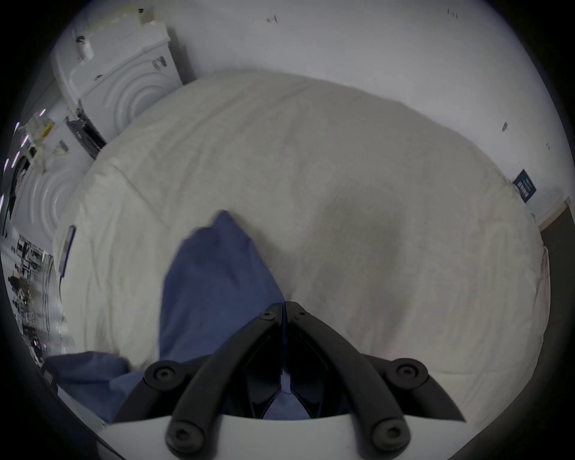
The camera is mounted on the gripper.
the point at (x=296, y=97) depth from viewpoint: 14 in.
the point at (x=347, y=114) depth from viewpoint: 13 in.
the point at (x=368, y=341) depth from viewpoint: 6 in.
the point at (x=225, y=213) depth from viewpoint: 8 in.
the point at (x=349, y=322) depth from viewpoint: 6 in.
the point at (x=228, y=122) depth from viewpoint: 12 in.
